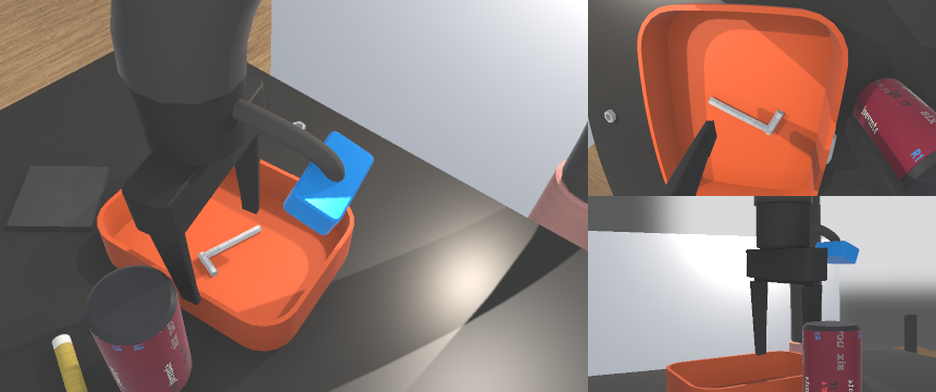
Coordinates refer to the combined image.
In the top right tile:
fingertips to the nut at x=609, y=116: 244 mm
